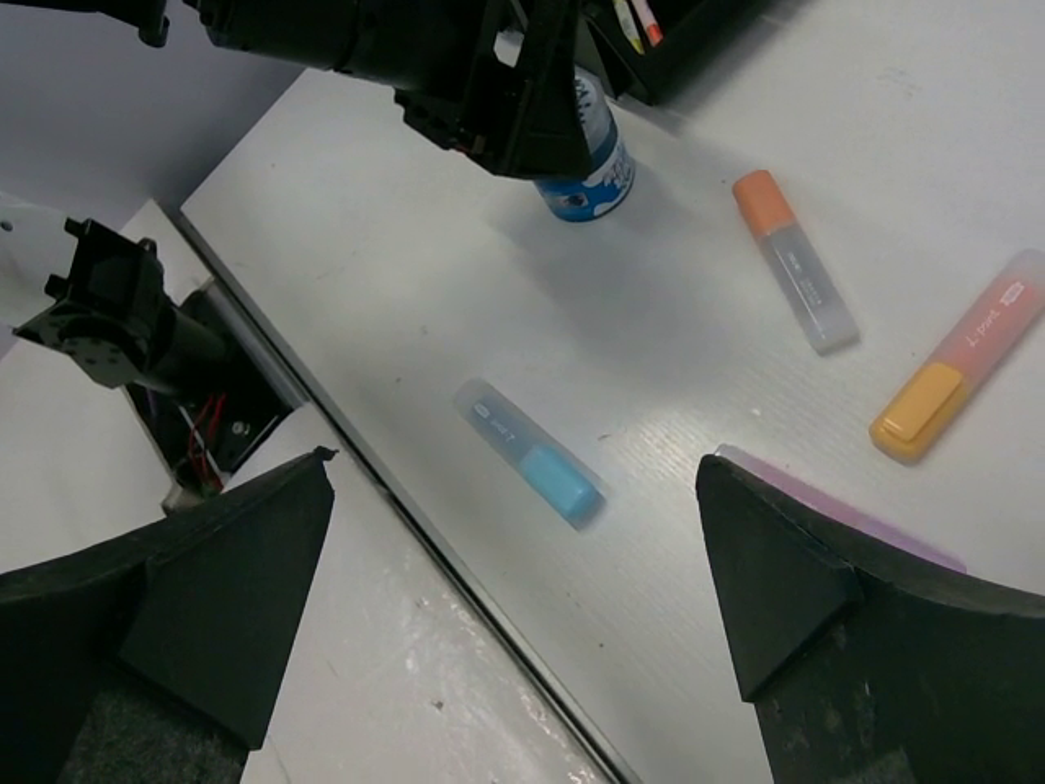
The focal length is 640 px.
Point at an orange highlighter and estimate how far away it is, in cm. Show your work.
Pixel: (1009, 306)
Endpoints: (946, 338), (988, 373)
Apparent size = sqrt((988 - 946)^2 + (373 - 338)^2) = 55 px
True size ≈ 2.4 cm
Distance from the camera = focal length * true size / apparent size = 640 * 2.4 / 55 = 27.9 cm
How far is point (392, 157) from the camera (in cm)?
55.3
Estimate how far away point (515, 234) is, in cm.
45.7
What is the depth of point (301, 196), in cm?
58.8
